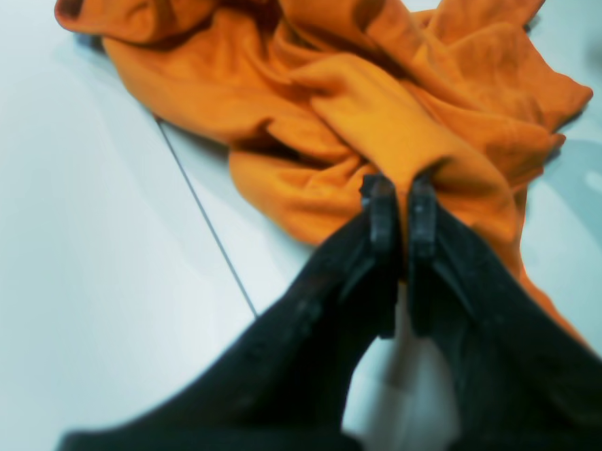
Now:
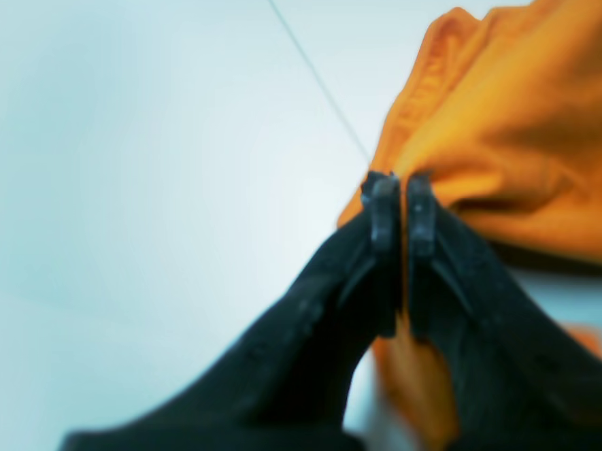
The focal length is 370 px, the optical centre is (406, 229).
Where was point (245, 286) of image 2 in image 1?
[11, 297]
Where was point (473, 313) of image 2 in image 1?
on the gripper
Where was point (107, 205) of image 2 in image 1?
out of view
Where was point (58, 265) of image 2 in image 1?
out of view
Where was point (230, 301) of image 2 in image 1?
out of view
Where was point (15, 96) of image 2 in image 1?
out of view
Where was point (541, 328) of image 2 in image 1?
on the gripper
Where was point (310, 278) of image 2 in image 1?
on the gripper
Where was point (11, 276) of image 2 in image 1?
out of view
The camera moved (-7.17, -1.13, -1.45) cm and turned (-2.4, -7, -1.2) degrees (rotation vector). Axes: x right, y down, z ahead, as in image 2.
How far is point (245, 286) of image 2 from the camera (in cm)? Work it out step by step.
Same point in image 1: (11, 297)
Lens distortion: too large to triangulate
Depth ~ 20.3 cm
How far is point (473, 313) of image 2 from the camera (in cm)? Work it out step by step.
Same point in image 1: it moves with the camera, so can't triangulate
Depth ~ 7.0 cm
